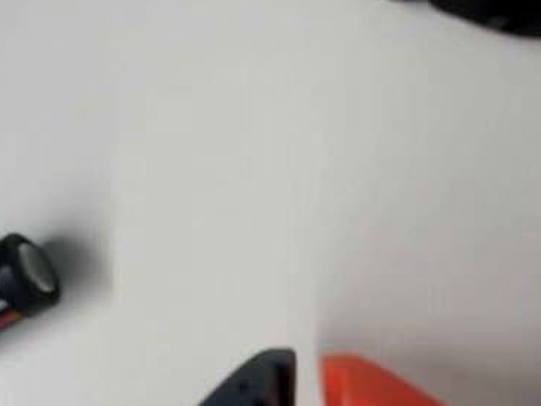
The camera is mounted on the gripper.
Measured from the camera, the spot at column 521, row 342 is 0.41 meters away.
From the viewpoint of this photo, the spot at column 33, row 249 is 0.42 meters away.
The distance from the camera to the spot at column 510, row 378 is 0.41 meters.
